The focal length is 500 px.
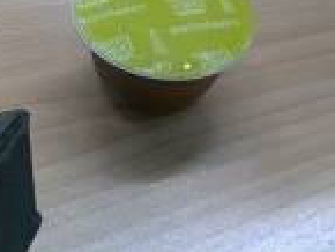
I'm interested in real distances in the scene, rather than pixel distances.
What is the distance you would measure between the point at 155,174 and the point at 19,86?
0.06m

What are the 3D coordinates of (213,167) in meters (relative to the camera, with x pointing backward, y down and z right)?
(-0.160, 0.013, 0.015)

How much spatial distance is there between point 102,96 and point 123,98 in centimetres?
1.7

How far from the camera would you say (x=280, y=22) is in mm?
205

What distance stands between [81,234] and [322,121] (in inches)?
3.65

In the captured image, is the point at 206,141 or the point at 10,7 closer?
the point at 206,141

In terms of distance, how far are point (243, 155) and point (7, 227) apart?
94 mm

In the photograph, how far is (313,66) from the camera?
193 mm

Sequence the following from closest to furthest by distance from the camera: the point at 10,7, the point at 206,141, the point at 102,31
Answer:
the point at 102,31
the point at 206,141
the point at 10,7

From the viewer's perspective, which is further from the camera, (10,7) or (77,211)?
(10,7)

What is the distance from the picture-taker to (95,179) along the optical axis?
0.15 metres

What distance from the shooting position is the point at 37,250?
0.14 m

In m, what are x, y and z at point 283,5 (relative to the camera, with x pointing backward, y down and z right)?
(-0.211, -0.050, 0.048)

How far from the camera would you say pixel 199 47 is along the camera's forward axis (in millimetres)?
141

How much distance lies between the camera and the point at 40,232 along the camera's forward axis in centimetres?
14.0

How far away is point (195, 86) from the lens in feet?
0.49

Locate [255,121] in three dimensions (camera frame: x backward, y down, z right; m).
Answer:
(-0.174, -0.001, 0.030)

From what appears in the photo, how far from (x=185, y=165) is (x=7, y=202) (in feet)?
0.26

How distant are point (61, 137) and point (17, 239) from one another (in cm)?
7.1

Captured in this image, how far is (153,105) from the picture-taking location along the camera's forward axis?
15.6cm

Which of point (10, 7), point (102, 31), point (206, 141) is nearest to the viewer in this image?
point (102, 31)

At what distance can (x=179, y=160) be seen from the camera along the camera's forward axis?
160mm
